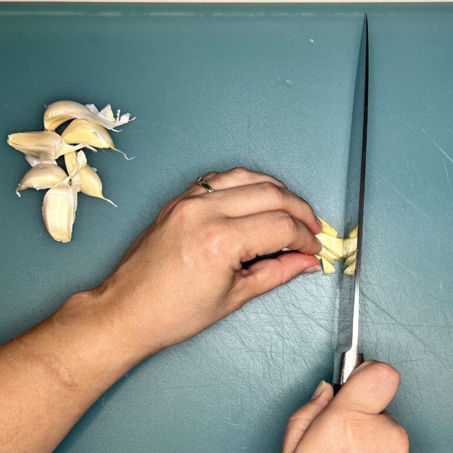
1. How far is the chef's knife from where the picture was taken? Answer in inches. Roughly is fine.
The chef's knife sits about 19 inches away.
